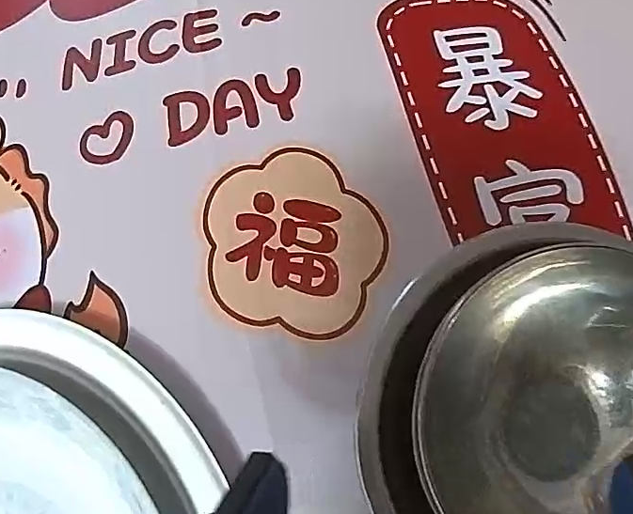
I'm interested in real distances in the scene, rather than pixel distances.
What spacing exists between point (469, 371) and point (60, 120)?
0.246 m

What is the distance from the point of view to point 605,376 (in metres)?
0.170

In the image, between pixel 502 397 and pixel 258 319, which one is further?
pixel 258 319

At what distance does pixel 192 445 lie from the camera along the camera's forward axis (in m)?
0.209

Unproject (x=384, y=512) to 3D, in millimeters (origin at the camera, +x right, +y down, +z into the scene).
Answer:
(19, 80, 169)

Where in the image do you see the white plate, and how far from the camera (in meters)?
[5, 507], 0.205 meters

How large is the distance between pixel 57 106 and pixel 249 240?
0.141m

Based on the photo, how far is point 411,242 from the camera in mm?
257

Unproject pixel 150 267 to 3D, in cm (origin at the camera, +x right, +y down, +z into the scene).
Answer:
(-7.6, 0.3, 25.6)

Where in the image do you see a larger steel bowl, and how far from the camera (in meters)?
(394, 431), 0.176 meters

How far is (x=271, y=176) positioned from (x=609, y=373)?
172mm

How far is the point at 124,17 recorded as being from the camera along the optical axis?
311mm

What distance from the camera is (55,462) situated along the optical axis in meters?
0.208

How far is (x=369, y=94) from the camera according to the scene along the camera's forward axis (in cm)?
28.5

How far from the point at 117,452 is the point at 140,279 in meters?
0.087

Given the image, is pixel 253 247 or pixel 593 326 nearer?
pixel 593 326

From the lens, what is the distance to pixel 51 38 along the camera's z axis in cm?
30.9

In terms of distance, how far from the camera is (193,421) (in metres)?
0.232

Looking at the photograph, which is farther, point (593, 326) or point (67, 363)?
point (67, 363)
